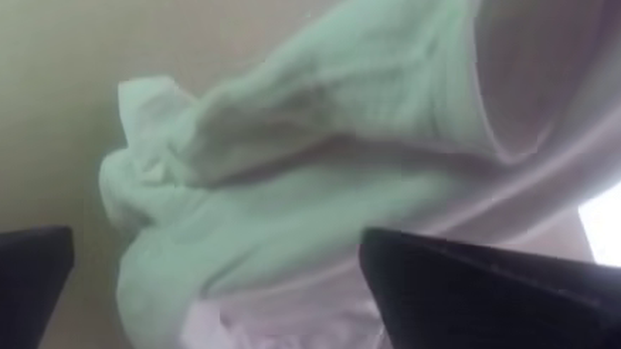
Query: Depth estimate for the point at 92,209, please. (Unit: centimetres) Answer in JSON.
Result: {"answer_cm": 27.7}
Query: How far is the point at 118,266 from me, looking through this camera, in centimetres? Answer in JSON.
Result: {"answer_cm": 27.1}
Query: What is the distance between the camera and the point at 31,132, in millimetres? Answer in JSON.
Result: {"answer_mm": 279}
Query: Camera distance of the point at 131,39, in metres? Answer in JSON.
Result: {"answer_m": 0.323}
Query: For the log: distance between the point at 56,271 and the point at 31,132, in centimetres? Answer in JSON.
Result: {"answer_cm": 22.9}
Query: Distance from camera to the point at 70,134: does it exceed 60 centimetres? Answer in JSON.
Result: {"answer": false}
